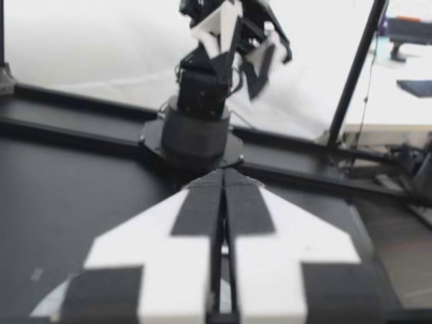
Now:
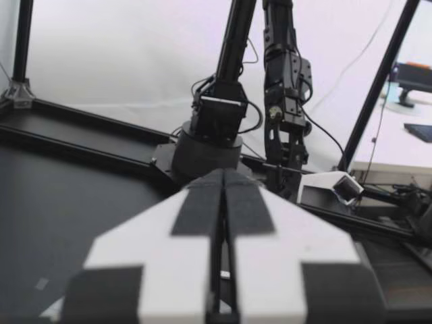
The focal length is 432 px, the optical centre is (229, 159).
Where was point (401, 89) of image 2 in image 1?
[392, 44]
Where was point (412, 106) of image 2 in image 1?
[405, 60]
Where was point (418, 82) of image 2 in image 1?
[410, 35]
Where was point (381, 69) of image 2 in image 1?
[368, 27]
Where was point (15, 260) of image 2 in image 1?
[9, 252]
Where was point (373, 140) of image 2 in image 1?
[364, 100]
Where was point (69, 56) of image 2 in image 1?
[48, 36]
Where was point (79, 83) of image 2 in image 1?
[60, 63]
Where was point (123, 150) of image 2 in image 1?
[110, 131]
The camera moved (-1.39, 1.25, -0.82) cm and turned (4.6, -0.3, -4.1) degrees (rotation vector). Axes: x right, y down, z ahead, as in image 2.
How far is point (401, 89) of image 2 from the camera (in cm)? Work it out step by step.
Match in image 1: (392, 44)
Lens distortion: small
With the camera's turn undone = (392, 44) rotated by (-4.6, 0.3, 4.1) degrees = (398, 92)
Shift in x = 398 - 401 = -3 px, too small to triangulate
Depth: about 193.4 cm
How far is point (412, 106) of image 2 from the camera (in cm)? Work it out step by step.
Match in image 1: (405, 60)
Lens distortion: small
With the camera's turn undone = (405, 60) rotated by (-4.6, 0.3, 4.1) degrees = (411, 108)
Shift in y = 108 - 106 = 2 px, too small to triangulate
Depth: about 197.3 cm
